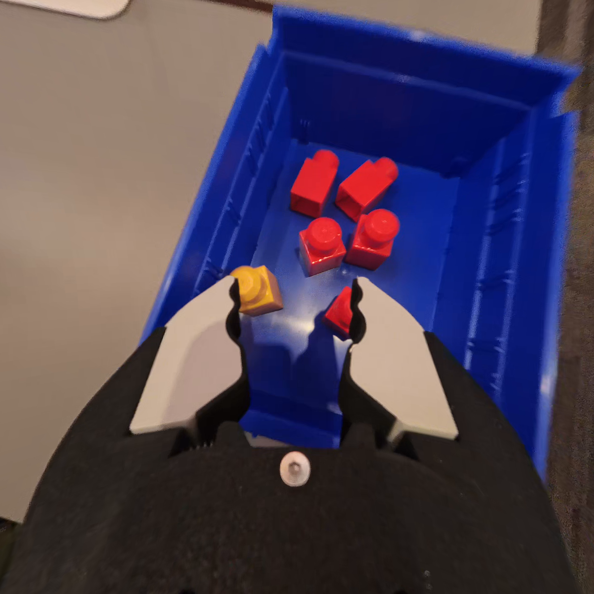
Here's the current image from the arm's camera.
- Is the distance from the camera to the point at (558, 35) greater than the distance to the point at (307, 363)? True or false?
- True
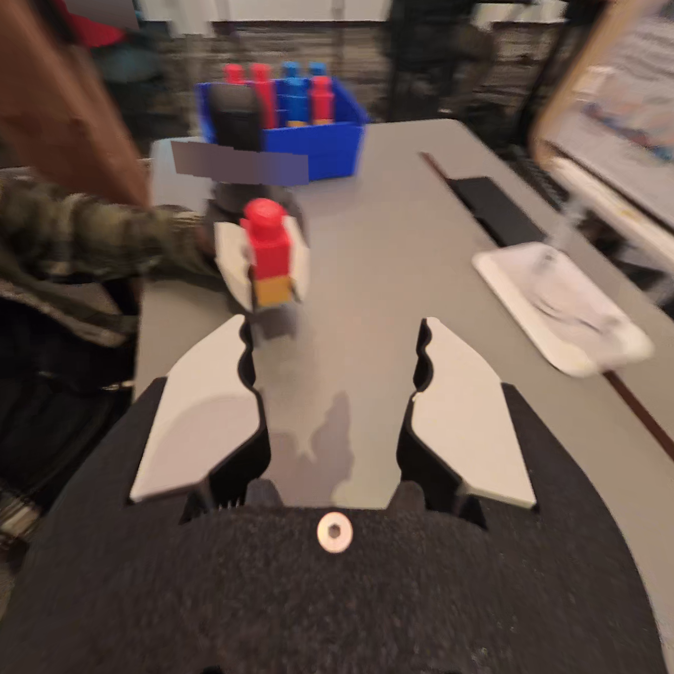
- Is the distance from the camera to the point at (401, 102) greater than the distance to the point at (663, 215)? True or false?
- True
